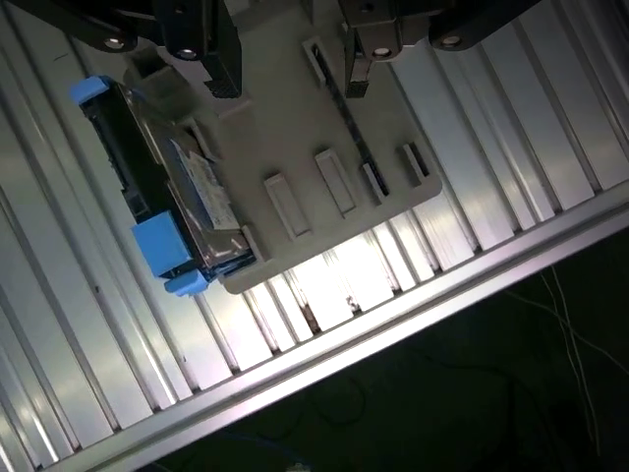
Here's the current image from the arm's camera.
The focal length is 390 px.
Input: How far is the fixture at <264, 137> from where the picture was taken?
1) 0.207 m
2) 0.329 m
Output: 2
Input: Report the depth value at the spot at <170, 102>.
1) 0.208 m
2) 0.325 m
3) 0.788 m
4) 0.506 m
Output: 2
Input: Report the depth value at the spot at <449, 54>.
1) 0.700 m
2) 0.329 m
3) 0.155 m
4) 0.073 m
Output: 2
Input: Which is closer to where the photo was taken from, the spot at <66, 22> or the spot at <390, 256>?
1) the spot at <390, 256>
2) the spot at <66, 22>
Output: 2
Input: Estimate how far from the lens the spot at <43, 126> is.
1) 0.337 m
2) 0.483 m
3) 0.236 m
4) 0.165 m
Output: 1
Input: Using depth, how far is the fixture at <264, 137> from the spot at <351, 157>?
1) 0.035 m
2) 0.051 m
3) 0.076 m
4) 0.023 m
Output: 3
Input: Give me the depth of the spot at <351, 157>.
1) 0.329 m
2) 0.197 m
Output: 1
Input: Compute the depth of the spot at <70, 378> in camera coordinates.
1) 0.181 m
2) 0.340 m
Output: 2
